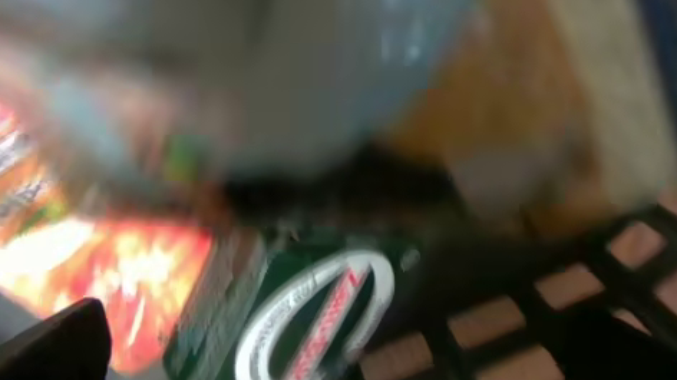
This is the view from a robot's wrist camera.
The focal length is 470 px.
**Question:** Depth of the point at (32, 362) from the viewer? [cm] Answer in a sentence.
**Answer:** From where the picture was taken, the point at (32, 362) is about 7.4 centimetres away.

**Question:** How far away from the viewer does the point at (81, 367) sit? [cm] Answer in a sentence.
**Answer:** In camera coordinates, the point at (81, 367) has a depth of 8.8 centimetres.

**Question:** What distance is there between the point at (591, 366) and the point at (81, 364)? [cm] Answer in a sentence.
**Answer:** The point at (591, 366) and the point at (81, 364) are 9.6 centimetres apart.

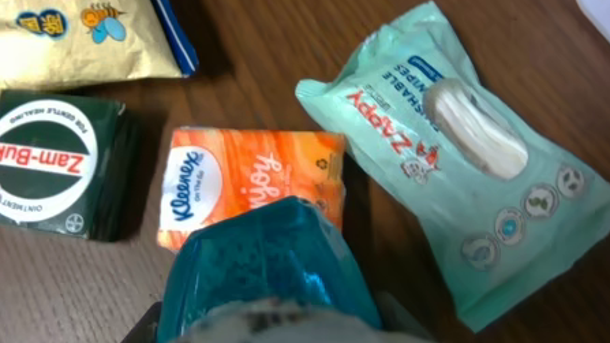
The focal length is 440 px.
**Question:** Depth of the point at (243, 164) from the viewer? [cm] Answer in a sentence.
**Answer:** From where the picture was taken, the point at (243, 164) is about 17.8 centimetres away.

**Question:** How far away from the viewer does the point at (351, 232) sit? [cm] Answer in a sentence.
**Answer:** In camera coordinates, the point at (351, 232) has a depth of 19.9 centimetres.

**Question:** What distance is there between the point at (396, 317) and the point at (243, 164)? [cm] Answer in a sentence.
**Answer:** The point at (396, 317) and the point at (243, 164) are 10.6 centimetres apart.

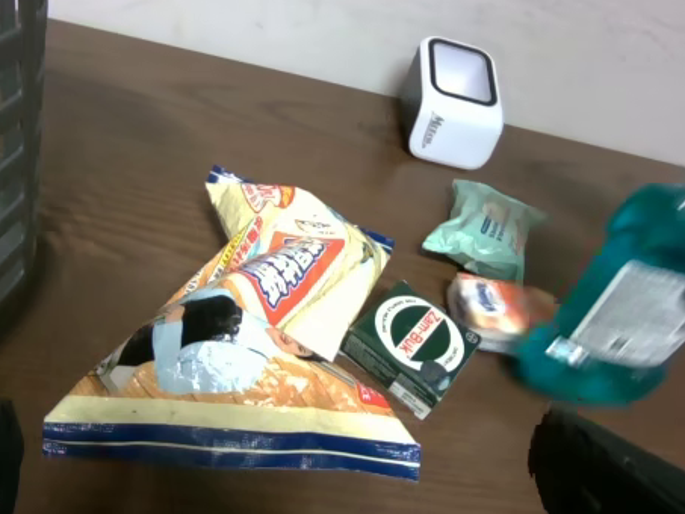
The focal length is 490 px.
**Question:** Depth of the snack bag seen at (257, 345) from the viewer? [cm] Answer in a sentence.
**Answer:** From where the picture was taken, the snack bag seen at (257, 345) is about 18.4 centimetres away.

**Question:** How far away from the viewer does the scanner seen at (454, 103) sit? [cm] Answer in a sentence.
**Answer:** In camera coordinates, the scanner seen at (454, 103) has a depth of 47.4 centimetres.

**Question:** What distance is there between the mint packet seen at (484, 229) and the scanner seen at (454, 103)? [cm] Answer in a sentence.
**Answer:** The mint packet seen at (484, 229) and the scanner seen at (454, 103) are 14.5 centimetres apart.

